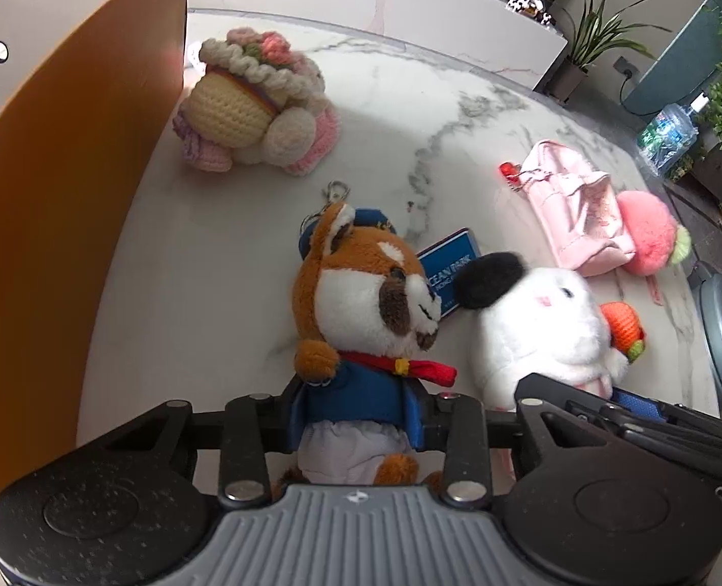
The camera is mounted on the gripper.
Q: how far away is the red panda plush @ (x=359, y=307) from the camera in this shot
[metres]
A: Around 0.132 metres.
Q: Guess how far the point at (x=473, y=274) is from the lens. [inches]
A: It's 7.0 inches away.
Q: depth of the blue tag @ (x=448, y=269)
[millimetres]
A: The camera is 194 millimetres from the blue tag @ (x=448, y=269).
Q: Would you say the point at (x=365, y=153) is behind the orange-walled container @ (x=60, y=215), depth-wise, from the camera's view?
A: Yes.
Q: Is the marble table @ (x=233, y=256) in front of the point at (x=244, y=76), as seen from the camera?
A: No.
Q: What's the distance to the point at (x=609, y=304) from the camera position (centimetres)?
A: About 22.9 centimetres.
